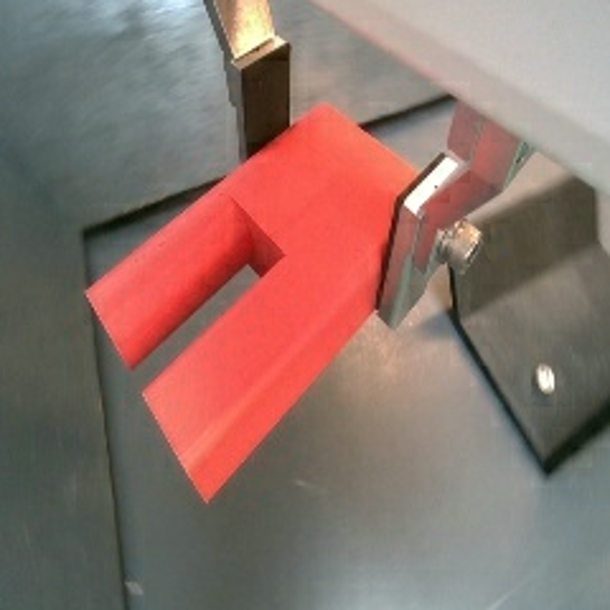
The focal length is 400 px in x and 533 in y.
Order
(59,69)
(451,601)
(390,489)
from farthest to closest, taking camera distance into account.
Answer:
(59,69), (390,489), (451,601)

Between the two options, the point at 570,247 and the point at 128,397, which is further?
the point at 570,247

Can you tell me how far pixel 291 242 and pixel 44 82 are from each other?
21.8 centimetres

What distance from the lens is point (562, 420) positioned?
21.4cm

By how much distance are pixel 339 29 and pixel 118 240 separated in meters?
0.20

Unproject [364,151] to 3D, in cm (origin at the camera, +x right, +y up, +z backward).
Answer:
(2.4, 4.5, -15.7)

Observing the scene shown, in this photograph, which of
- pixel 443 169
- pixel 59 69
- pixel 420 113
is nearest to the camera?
pixel 443 169

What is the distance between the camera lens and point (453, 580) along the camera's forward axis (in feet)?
0.61

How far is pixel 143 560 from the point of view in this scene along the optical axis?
0.18 m

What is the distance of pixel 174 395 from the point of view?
113 mm

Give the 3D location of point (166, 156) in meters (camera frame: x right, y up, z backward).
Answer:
(-0.097, 0.078, -0.277)

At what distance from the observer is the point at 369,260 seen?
0.13 m

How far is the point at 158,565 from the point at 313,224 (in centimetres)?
14.1

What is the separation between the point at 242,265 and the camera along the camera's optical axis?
15.8 cm

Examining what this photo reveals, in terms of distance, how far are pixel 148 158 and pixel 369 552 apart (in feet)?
0.76

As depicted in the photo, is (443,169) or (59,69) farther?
(59,69)

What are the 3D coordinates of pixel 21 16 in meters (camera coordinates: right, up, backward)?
(-0.176, 0.135, -0.244)

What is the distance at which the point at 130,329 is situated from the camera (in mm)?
133

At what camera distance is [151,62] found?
26.9cm

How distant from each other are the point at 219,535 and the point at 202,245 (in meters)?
0.11

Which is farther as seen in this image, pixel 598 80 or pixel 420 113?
pixel 420 113

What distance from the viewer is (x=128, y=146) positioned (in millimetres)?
269
